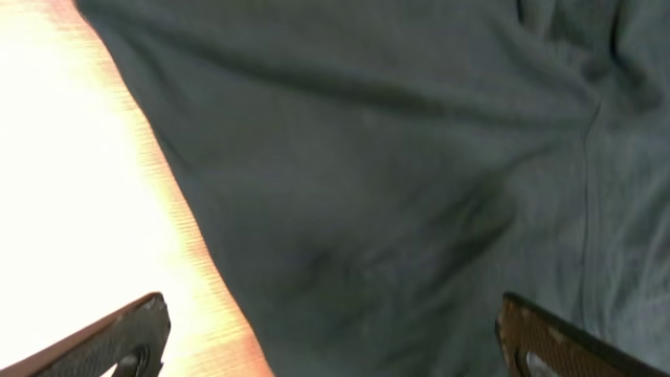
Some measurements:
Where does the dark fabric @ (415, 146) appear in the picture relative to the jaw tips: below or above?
above
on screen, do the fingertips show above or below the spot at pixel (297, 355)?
above
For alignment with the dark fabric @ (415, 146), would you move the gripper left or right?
right
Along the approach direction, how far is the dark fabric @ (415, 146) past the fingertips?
~15.8 centimeters
